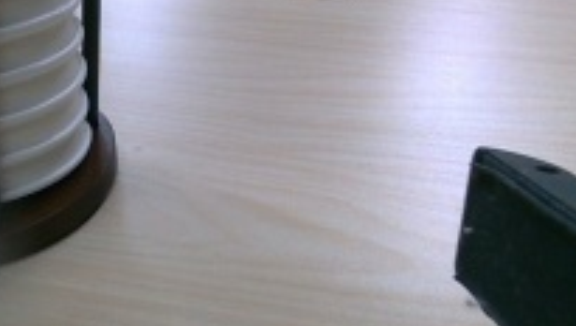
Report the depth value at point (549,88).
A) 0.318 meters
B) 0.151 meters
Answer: A)
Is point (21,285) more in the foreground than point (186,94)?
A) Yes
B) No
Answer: A)
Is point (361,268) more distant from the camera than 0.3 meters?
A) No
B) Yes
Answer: A)
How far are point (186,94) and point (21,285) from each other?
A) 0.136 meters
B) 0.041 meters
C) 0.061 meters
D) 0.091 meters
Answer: A)
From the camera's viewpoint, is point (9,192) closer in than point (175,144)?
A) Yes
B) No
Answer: A)
